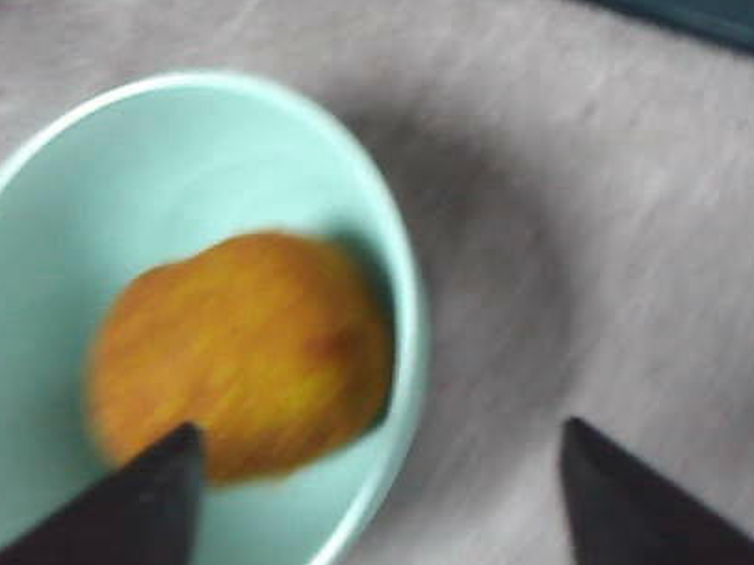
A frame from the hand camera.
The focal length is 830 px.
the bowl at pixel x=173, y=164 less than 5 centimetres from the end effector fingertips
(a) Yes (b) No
b
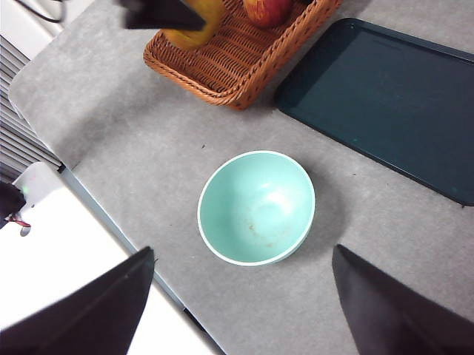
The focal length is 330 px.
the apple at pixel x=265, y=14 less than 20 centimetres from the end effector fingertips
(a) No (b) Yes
a
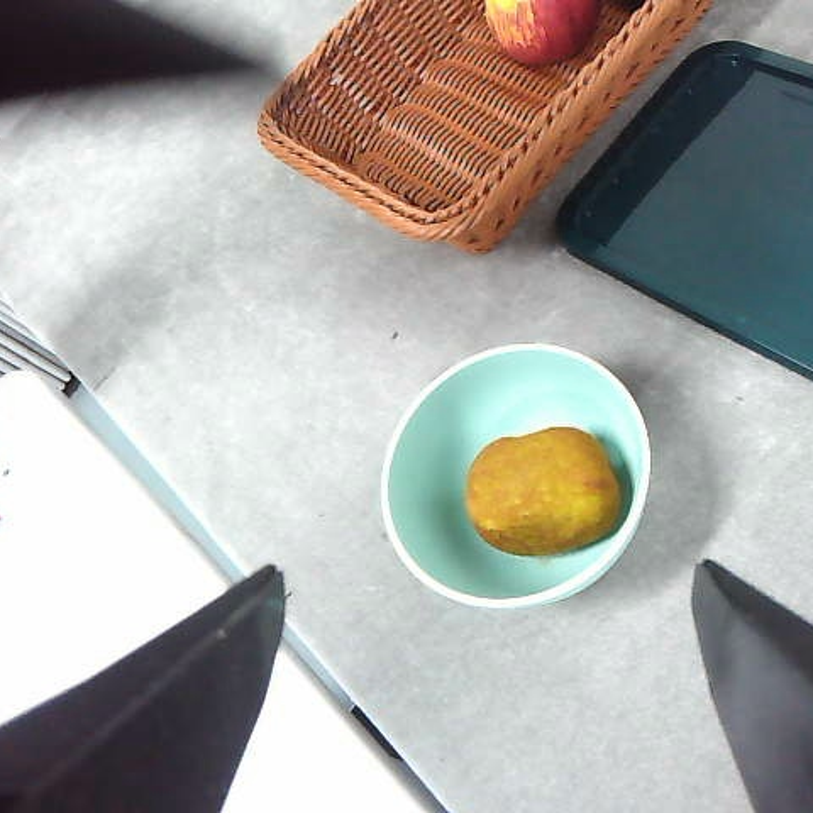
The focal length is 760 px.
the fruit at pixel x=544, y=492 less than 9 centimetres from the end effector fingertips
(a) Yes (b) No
b
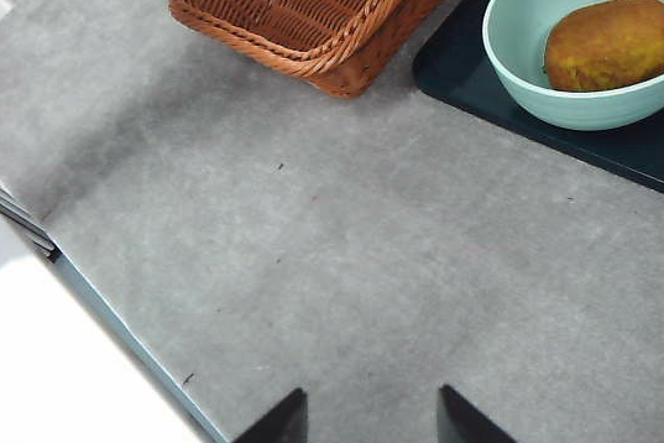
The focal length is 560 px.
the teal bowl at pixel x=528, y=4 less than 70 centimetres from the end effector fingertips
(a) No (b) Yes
b
